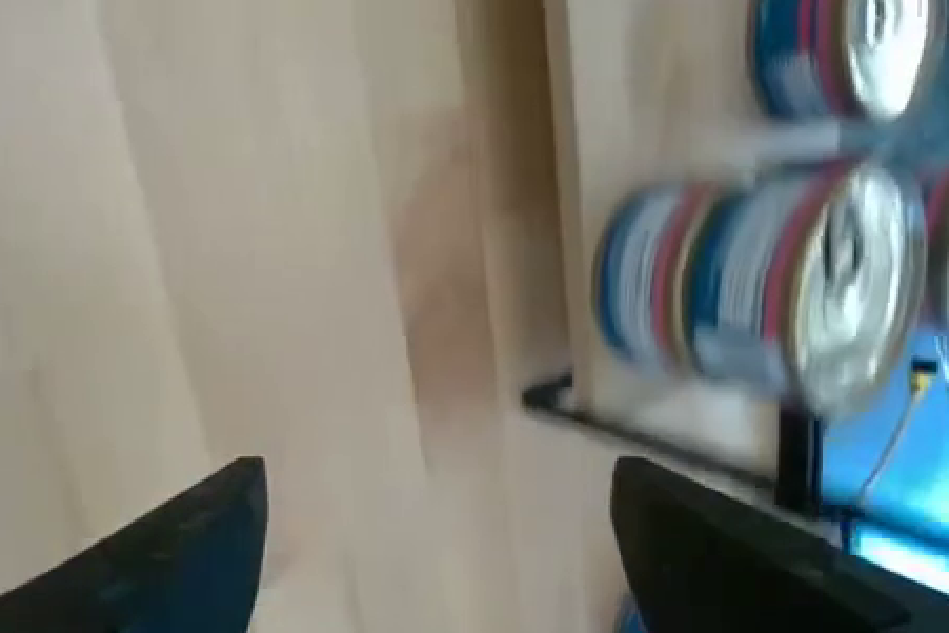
Looking down the gripper's axis, the fingertips are behind the salmon tin at column 813, row 251 by 0.142m.
The TCP must translate sideways to align with the blue-and-red labelled tin at column 649, row 249, by 0.097m to the right.
Counting only the direction the gripper points, the blue-and-red labelled tin at column 649, row 249 is ahead of the jaw tips by 0.182m.
In the gripper's frame, the blue-and-red labelled tin at column 649, row 249 sits relative to its pointing line, up or down, at 0.007m up.
With the gripper as reference, the salmon tin at column 813, row 251 sits to the right.
The gripper's vertical error to the salmon tin at column 813, row 251, expressed in its own frame, is 0.013m up.
